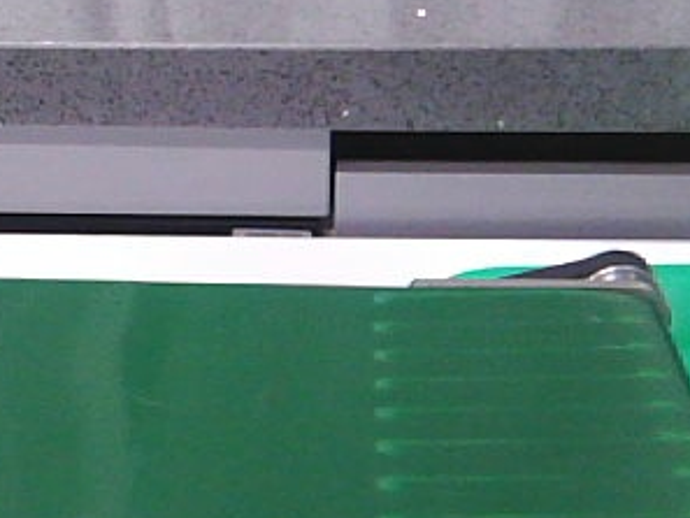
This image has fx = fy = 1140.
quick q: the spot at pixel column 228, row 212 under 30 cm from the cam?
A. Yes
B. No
B
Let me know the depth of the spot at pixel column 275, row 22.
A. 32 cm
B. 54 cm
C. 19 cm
B
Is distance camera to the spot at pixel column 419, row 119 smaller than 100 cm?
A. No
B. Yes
B
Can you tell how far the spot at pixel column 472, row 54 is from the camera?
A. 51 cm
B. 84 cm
A
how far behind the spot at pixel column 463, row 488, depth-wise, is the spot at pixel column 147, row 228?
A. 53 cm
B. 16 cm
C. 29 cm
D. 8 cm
C
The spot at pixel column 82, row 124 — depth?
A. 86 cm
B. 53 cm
B
